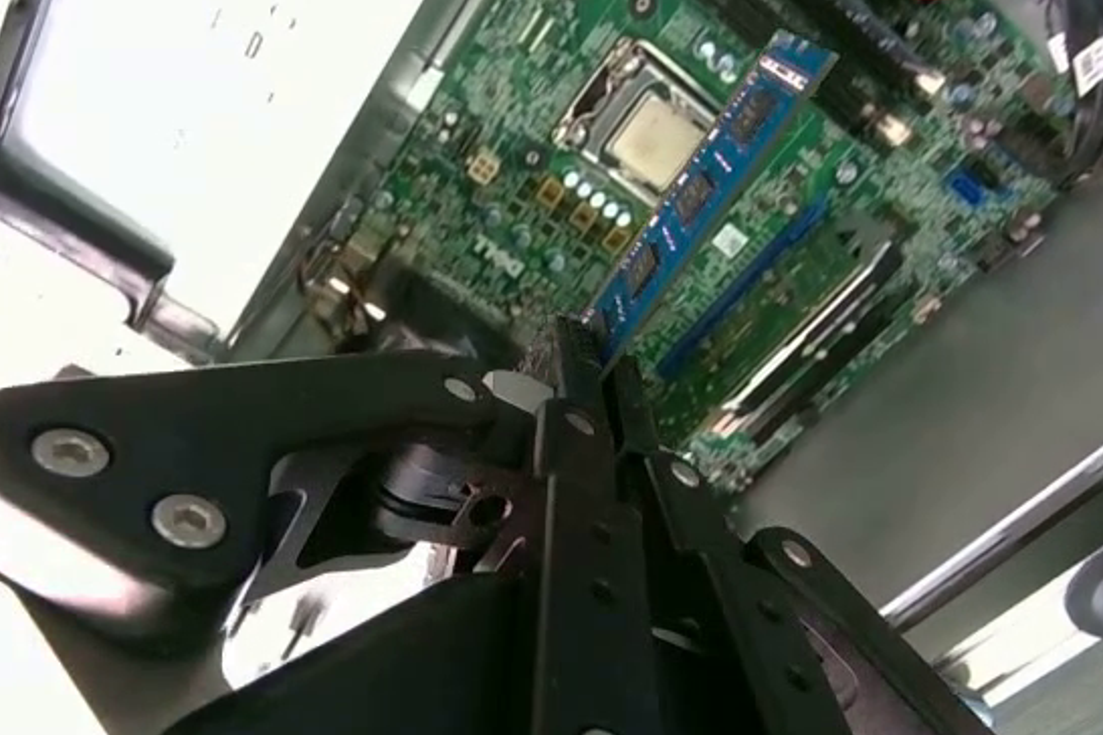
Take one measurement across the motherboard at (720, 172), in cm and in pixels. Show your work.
True size ~ 24.8 cm
Edge pixels: (463, 40), (951, 292)
Size in pixels = sqrt((951 - 463)**2 + (292 - 40)**2) = 549 px
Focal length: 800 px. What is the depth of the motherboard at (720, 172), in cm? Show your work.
Distance from the camera = focal length * true size / size in pixels = 800 * 24.8 / 549 = 36.1 cm
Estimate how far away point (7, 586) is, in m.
0.07
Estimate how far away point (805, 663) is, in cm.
8.9
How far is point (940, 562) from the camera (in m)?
0.27
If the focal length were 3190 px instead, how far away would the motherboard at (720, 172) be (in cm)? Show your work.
Distance from the camera = focal length * true size / size in pixels = 3190 * 24.8 / 549 = 144.1 cm
